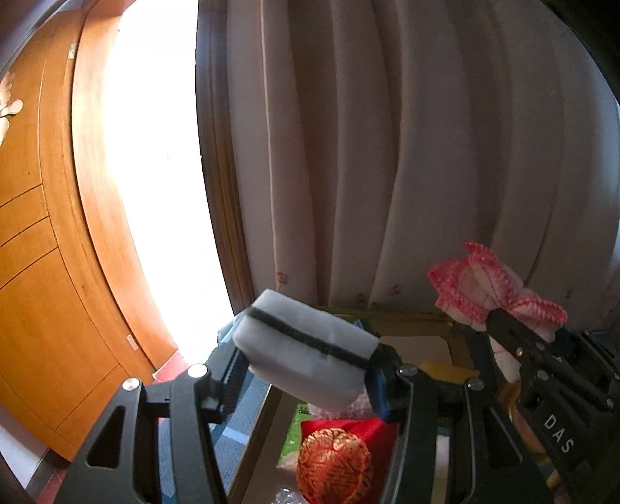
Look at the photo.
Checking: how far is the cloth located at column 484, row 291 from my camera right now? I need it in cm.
11.9 centimeters, roughly.
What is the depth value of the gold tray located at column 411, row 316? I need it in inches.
Somewhere near 10.0 inches.
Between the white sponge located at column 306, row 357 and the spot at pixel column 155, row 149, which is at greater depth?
The spot at pixel column 155, row 149 is the more distant one.
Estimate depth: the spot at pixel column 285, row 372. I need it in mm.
Roughly 82 millimeters.
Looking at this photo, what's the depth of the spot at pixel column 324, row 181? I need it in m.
0.222 meters.
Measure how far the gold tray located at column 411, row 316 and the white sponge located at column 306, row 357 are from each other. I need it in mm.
216 millimeters or so.
